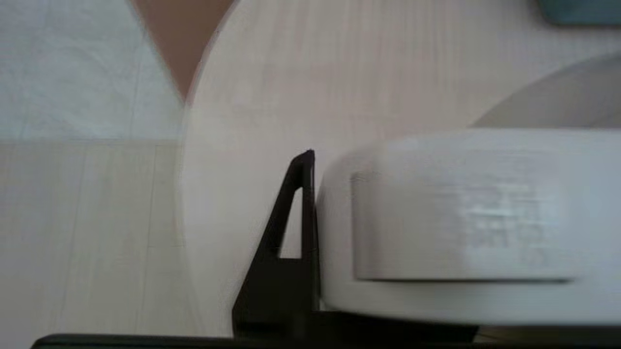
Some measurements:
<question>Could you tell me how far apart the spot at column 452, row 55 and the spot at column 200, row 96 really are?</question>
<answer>roughly 0.219 meters</answer>
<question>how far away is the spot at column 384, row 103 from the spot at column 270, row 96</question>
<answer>roughly 0.092 meters</answer>
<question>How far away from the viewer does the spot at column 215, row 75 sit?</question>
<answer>roughly 0.239 meters</answer>
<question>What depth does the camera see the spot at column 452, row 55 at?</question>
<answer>roughly 0.280 meters</answer>
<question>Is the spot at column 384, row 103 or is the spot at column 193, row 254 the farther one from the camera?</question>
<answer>the spot at column 384, row 103</answer>
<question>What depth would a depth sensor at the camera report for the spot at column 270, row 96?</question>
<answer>roughly 0.241 meters</answer>
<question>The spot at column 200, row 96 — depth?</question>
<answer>roughly 0.233 meters</answer>
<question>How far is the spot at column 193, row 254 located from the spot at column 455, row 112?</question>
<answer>roughly 0.232 meters</answer>
